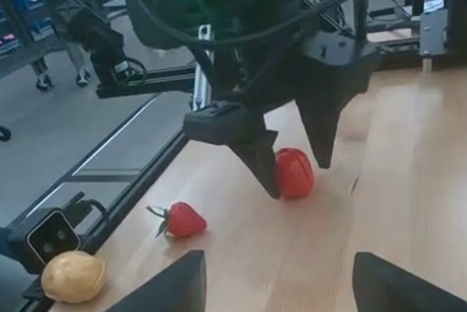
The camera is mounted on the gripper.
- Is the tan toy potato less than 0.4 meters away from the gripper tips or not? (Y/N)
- Y
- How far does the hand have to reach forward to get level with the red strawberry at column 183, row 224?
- Looks like 0.239 meters.
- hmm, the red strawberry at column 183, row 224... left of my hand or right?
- Looks like left.
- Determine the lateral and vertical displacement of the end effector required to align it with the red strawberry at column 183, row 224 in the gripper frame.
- The gripper should go 0.068 meters left and 0.084 meters down.
